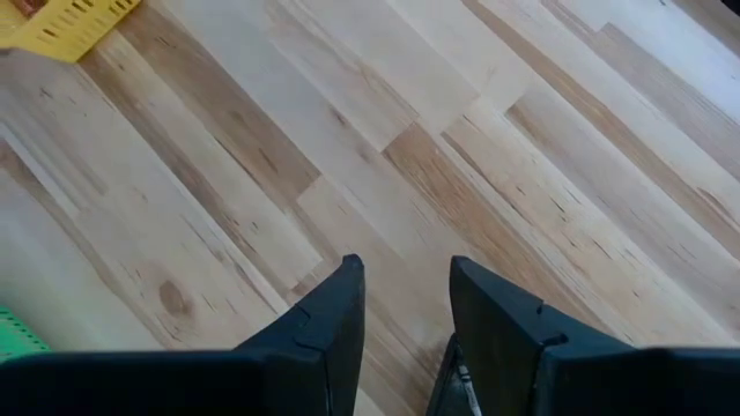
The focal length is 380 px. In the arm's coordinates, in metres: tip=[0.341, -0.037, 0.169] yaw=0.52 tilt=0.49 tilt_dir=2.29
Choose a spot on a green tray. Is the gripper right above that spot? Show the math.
Green tray: at (21, 342)
Where the gripper would land: (416, 261)
Offset right in the picture: about -0.293 m
Offset up in the picture: about -0.063 m
Picture right, in the arm's axes = (cos(yaw), sin(yaw)) = (cos(0.52), sin(0.52)) = (0.868, 0.497)
Picture up, in the arm's axes = (-sin(yaw), cos(yaw)) = (-0.497, 0.868)
Move = offset right * picture right + offset up * picture up = -0.293 * (0.868, 0.497) + (-0.063) * (-0.497, 0.868) = (-0.223, -0.200) m
Goal = tip + move = (0.341, -0.037) + (-0.223, -0.200) = (0.118, -0.237) m
Length of the move = sqrt((-0.223)^2 + (-0.200)^2) = 0.300 m
Lined up (within 0.02 m)? 0.300 >= 0.02, so no
